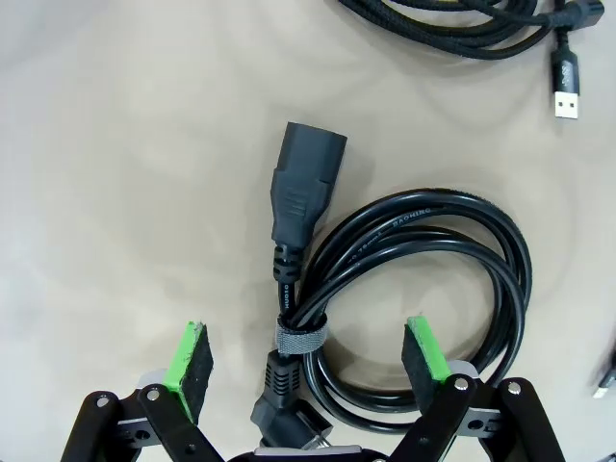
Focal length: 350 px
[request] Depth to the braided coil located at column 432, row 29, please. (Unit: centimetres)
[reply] The depth at the braided coil located at column 432, row 29 is 11.6 cm.
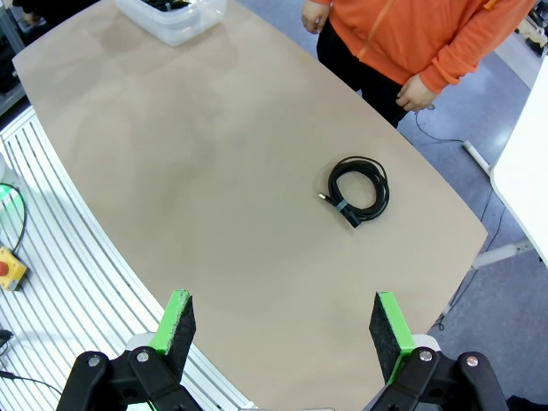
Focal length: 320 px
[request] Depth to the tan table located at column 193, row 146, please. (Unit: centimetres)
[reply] The depth at the tan table located at column 193, row 146 is 59.9 cm.
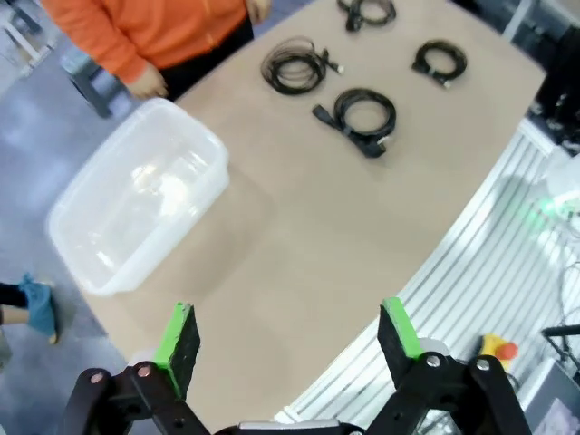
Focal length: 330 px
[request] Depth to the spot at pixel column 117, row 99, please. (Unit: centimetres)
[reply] The depth at the spot at pixel column 117, row 99 is 185.3 cm.
